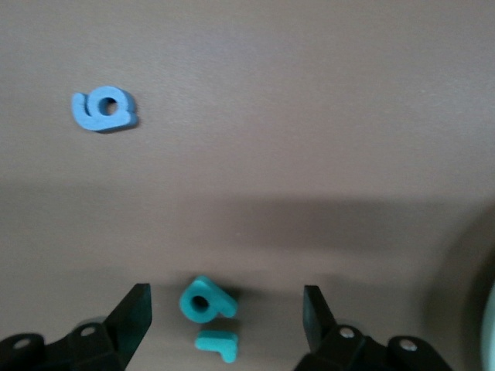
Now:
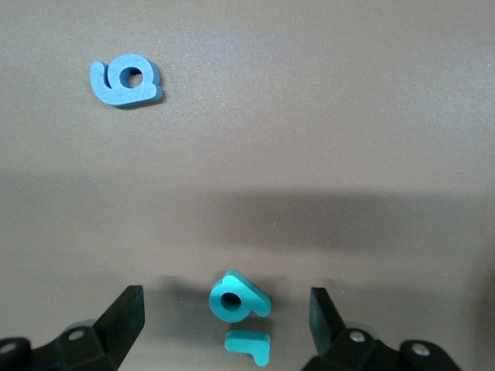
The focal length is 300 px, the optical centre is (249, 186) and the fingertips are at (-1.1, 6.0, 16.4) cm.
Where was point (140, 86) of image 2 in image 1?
[116, 113]
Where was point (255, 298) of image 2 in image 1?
[222, 301]
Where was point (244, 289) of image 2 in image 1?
[211, 293]
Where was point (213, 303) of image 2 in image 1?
[183, 305]
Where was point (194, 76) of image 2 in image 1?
[164, 104]
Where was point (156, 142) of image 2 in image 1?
[132, 162]
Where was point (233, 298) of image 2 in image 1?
[202, 301]
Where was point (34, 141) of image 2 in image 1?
[24, 162]
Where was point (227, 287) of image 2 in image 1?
[196, 291]
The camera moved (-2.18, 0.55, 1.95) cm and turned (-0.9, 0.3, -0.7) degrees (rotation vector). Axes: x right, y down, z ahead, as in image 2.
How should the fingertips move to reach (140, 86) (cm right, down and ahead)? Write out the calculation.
Same point in image 1: (116, 113)
Lens distortion: small
Corrected for the turn = (116, 113) rotated by (0.9, -0.3, 0.7) degrees = (115, 106)
Shift in x = 115 - 140 = -25 px
Pixels from centre = 115 - 249 = -134 px
Depth = (focal length × move right - pixels from centre × move ahead) / shift = (300 × (-2.18) - (-134) × 1.95) / (-25) = (-654 - (-261.3)) / (-25) = -392.7 / (-25) = 15.7 cm
Right of the camera = (x - centre x) × depth / focal length = (140 - 249) × 15.7 / 300 = -5.7 cm
Down from the camera = (y - centre y) × depth / focal length = (86 - 186) × 15.7 / 300 = -5.2 cm
Offset = (right, down, depth) - fingertips = (-5.7, -5.2, 15.7) - (-1.1, 6.0, 16.4) = (-4.6, -11.2, -0.7) cm
Between the fingers? no
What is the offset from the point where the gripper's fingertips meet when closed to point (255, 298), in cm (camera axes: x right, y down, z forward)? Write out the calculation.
Same point in image 1: (222, 301)
Lens distortion: small
Corrected for the turn = (222, 301) rotated by (0.9, -0.3, 0.7) degrees = (219, 295)
Shift in x = 219 - 255 = -36 px
Pixels from centre = 219 - 249 = -30 px
Depth = (focal length × move right - pixels from centre × move ahead) / shift = (300 × (-2.18) - (-30) × 1.95) / (-36) = (-654 - (-58.5)) / (-36) = -595.5 / (-36) = 16.5 cm
Right of the camera = (x - centre x) × depth / focal length = (255 - 249) × 16.5 / 300 = 0.3 cm
Down from the camera = (y - centre y) × depth / focal length = (298 - 186) × 16.5 / 300 = 6.2 cm
Offset = (right, down, depth) - fingertips = (0.3, 6.2, 16.5) - (-1.1, 6.0, 16.4) = (1.4, 0.2, 0.1) cm
Between the fingers? yes
